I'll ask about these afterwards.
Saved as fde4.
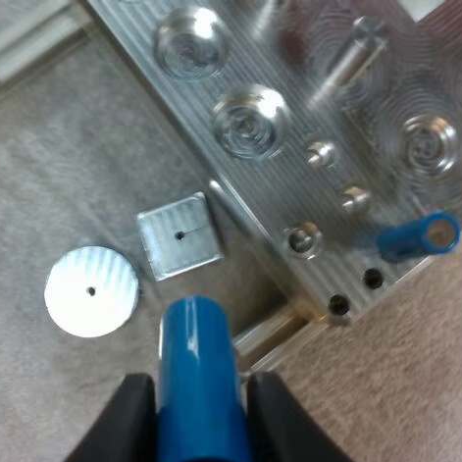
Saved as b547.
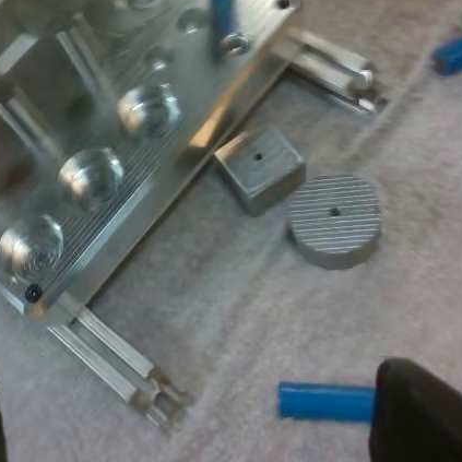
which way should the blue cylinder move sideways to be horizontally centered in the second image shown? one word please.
left

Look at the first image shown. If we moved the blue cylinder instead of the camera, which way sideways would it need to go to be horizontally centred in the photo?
left

